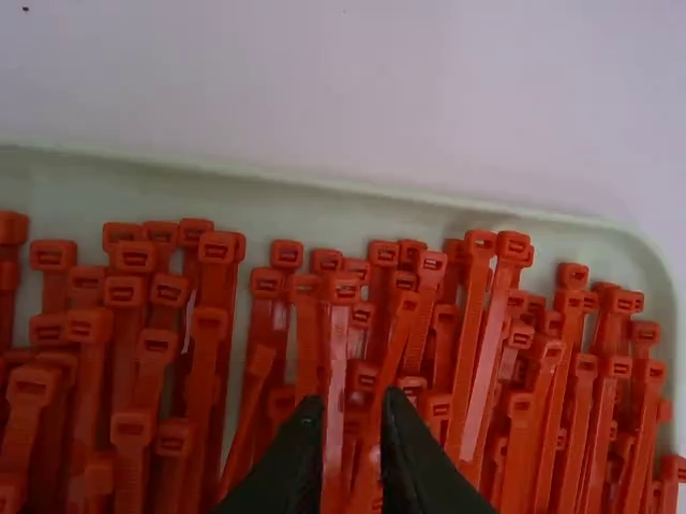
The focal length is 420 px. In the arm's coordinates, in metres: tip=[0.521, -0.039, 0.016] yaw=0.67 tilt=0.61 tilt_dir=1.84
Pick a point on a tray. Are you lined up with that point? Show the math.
Tray: at (70, 193)
Going straight down, the gripper lands at: (332, 392)
Gap right in the picture ≈ -0.070 m
Gap up in the picture ≈ 0.054 m
Picture right, in the arm's axes = (cos(yaw), sin(yaw)) = (cos(0.67), sin(0.67)) = (0.784, 0.621)
Picture up, in the arm's axes = (-sin(yaw), cos(yaw)) = (-0.621, 0.784)
Move = gap right × picture right + gap up × picture up = -0.070 × (0.784, 0.621) + 0.054 × (-0.621, 0.784) = (-0.088, -0.001) m
New position = tip + move = (0.521, -0.039) + (-0.088, -0.001) = (0.433, -0.040) m
Distance to move = √((-0.088)² + (-0.001)²) = 0.088 m
Lined up (within 0.02 m)? 0.088 ≥ 0.02, so no
